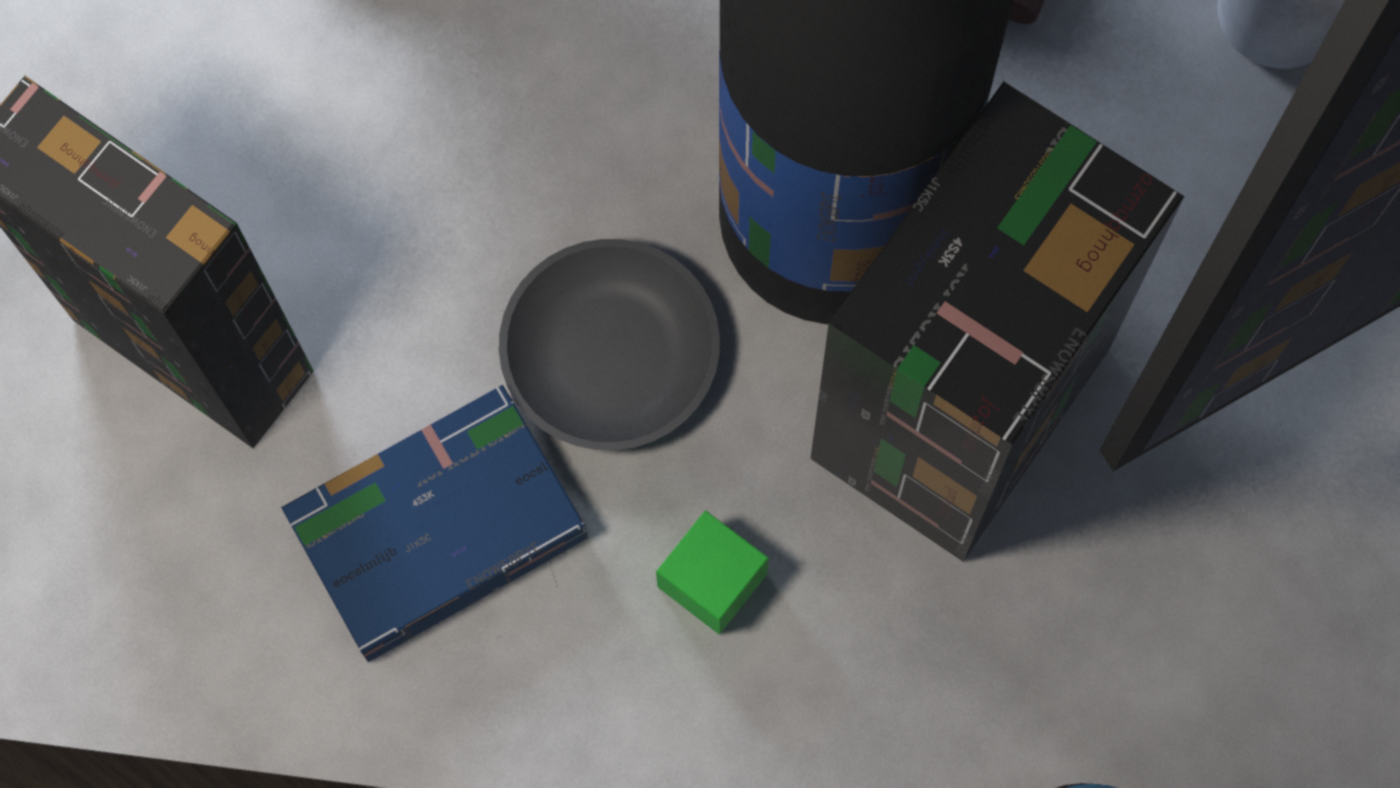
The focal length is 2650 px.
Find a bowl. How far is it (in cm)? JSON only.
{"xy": [609, 344], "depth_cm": 97.2}
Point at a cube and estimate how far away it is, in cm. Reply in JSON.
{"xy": [712, 572], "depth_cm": 92.3}
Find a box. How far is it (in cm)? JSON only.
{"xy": [985, 318], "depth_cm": 80.3}
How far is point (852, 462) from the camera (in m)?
0.929
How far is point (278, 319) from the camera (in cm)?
90.4
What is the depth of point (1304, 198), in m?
0.602
